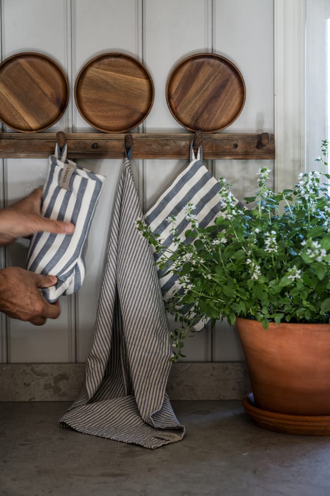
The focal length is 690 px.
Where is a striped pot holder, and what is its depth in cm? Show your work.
Pixel: (175, 205)
Edges: (163, 298), (200, 147)
Span in the image = sqrt((200 - 163)^2 + (298 - 147)^2) = 155 px
True span ≈ 38.7 cm
Depth = focal length * true span / span in the image = 690 * 38.7 / 155 = 172.3 cm
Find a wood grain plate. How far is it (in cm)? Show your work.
Pixel: (206, 93)
Edges: (166, 87), (244, 98)
Span in the image = sqrt((244 - 166)^2 + (98 - 87)^2) = 79 px
True span ≈ 20.0 cm
Depth = focal length * true span / span in the image = 690 * 20.0 / 79 = 174.7 cm
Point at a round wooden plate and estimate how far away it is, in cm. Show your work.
Pixel: (114, 92)
Edges: (90, 60), (138, 125)
Span in the image = sqrt((138 - 90)^2 + (125 - 60)^2) = 81 px
True span ≈ 20.1 cm
Depth = focal length * true span / span in the image = 690 * 20.1 / 81 = 171.2 cm
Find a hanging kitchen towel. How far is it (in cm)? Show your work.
Pixel: (129, 341)
Edges: (126, 442), (129, 160)
Span in the image = sqrt((129 - 126)^2 + (442 - 160)^2) = 282 px
True span ≈ 67.2 cm
Depth = focal length * true span / span in the image = 690 * 67.2 / 282 = 164.4 cm
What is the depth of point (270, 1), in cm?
175.0
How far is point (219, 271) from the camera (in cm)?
144.3
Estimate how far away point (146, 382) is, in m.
1.606
